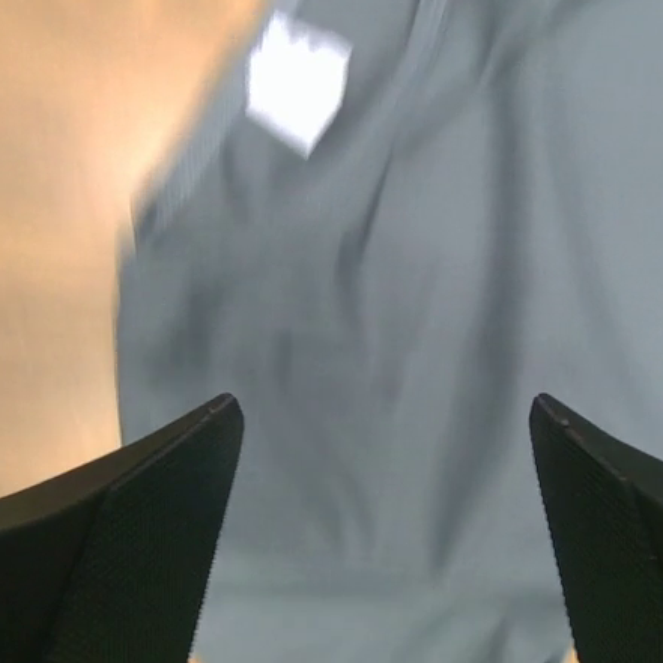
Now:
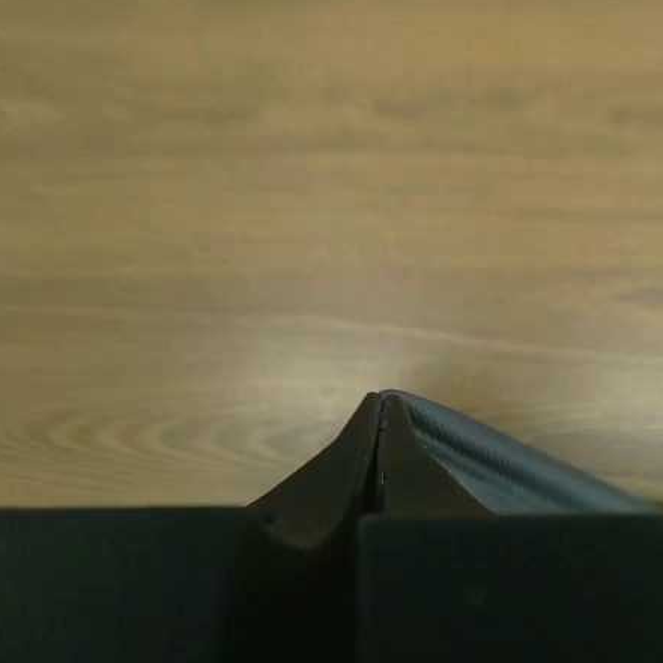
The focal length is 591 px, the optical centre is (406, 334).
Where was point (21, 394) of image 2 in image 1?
out of view
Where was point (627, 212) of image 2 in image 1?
out of view
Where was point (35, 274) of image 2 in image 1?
out of view
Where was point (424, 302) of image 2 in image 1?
out of view
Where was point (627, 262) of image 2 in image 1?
out of view
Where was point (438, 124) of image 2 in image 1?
out of view
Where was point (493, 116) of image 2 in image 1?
out of view
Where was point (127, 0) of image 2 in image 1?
out of view
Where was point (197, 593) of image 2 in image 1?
on the gripper
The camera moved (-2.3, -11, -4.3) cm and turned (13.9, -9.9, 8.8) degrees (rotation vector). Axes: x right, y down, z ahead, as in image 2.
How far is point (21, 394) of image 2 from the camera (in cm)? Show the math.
Match in image 1: out of view, so can't triangulate
Estimated depth: about 28.4 cm
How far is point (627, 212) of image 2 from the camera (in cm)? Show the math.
Match in image 1: out of view, so can't triangulate
Estimated depth: about 28.8 cm
